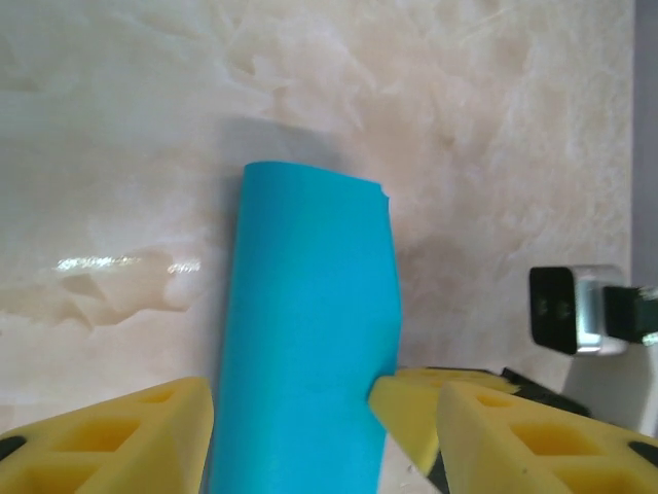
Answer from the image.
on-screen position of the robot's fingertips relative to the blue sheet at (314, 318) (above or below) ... Below.
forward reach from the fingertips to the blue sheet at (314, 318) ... 7cm.
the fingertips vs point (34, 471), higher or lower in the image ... Higher.
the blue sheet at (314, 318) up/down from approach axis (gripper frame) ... Down 3cm.
